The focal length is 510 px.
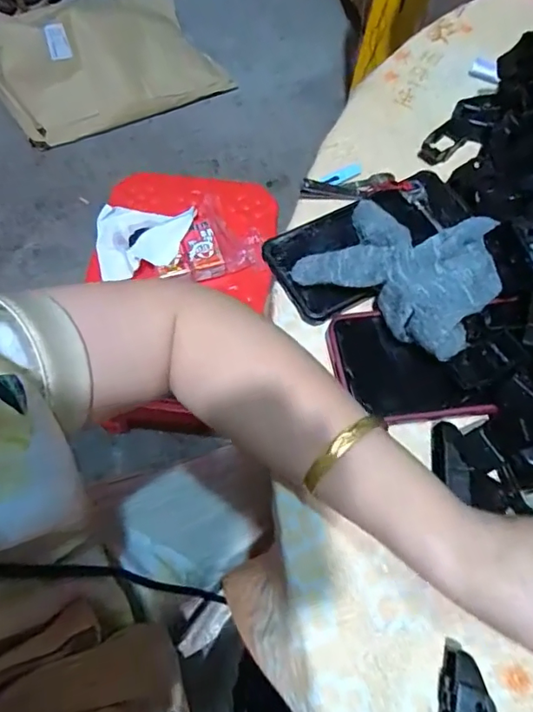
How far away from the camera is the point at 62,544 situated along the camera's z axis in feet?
1.024

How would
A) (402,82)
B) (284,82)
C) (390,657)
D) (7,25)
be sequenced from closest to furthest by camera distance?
(390,657)
(402,82)
(7,25)
(284,82)

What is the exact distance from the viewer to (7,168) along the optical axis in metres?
1.439

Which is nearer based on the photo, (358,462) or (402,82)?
(358,462)

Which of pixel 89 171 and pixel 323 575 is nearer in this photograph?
pixel 323 575

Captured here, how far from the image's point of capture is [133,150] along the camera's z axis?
145.2cm

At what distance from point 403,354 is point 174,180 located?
58.8cm

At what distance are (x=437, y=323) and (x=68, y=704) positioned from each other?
0.288 meters

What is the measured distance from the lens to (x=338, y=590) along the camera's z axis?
0.301 metres

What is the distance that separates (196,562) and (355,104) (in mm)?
470

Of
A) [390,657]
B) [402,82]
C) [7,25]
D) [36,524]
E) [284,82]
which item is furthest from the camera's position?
[284,82]

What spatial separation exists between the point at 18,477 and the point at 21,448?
0.56 inches

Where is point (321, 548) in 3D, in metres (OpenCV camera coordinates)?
(0.030, 0.106, 0.308)

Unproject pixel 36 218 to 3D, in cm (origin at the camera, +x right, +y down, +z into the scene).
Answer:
(-70.6, -42.8, 146.3)

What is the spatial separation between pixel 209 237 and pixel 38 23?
1.209 meters

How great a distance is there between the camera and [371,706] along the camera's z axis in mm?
284

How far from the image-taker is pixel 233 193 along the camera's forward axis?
79.3 cm

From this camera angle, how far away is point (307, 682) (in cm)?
29.2

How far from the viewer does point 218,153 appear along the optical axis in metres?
1.590

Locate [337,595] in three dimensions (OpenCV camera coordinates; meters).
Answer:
(0.037, 0.127, 0.300)

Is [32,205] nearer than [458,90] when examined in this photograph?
No

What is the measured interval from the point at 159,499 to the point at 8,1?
2150 mm

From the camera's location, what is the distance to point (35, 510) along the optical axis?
0.249 metres
